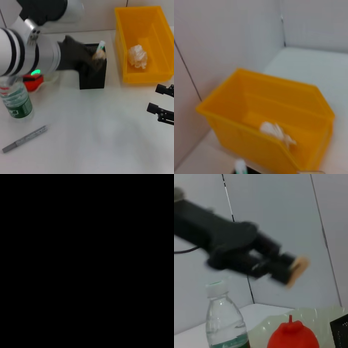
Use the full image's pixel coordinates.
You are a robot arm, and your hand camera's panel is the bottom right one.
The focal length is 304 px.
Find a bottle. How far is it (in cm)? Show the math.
Position in the image: (225, 329)
Edges: (205, 326), (243, 318)
Size in the image = sqrt((243 - 205)^2 + (326 - 318)^2) = 39 px
True size ≈ 5.6 cm
Depth = focal length * true size / size in the image = 304 * 5.6 / 39 = 43.7 cm
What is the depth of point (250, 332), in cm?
57.8
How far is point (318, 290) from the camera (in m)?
0.77
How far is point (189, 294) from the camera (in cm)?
92.6
